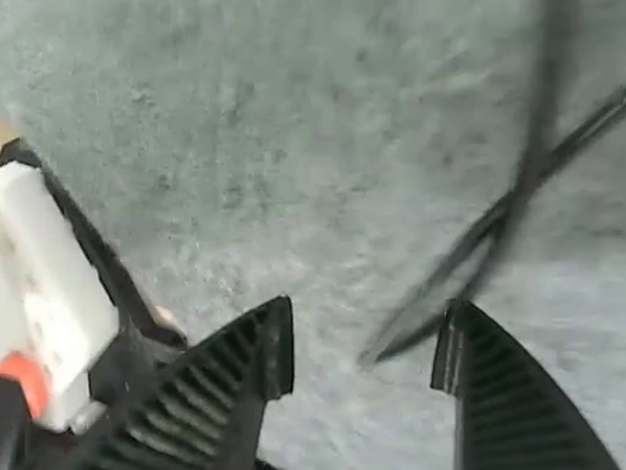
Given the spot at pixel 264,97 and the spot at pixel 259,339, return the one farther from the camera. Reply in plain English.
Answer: The spot at pixel 264,97, I'd say.
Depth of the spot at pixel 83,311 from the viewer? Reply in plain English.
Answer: I'd say 18.8 cm.
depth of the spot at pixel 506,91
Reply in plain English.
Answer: Maybe 12.6 cm.
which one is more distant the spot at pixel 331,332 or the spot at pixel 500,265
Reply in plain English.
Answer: It would be the spot at pixel 331,332.
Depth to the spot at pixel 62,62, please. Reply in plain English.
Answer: 16.1 cm, roughly.
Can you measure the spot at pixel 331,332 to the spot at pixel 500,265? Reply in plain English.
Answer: Roughly 5.1 cm in a straight line.
